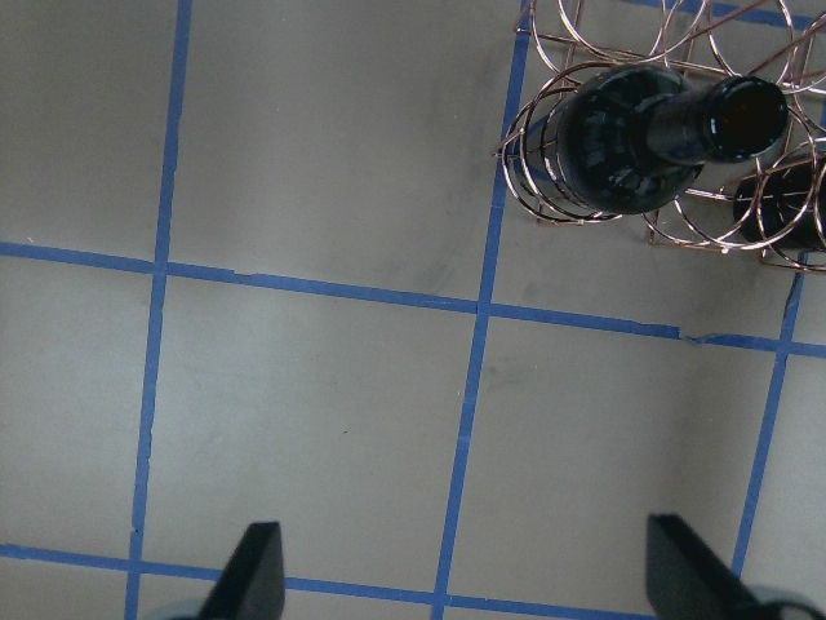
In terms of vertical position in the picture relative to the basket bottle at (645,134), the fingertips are further down.
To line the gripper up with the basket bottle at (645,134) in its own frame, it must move 12 cm up.
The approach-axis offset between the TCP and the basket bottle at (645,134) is 10 cm.
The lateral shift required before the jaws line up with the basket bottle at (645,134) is 8 cm to the right.
